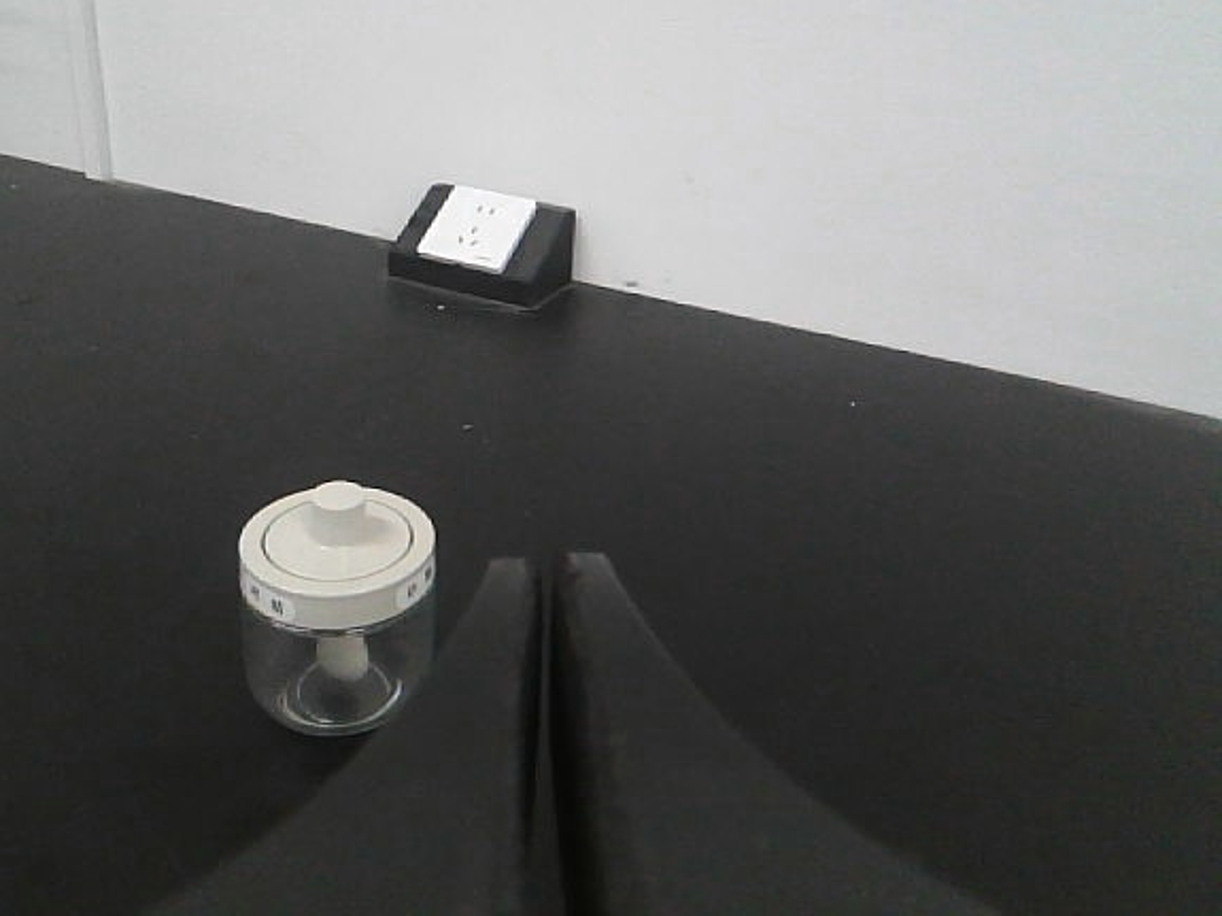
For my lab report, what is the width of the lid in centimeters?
7.6
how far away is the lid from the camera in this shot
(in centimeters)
42.5
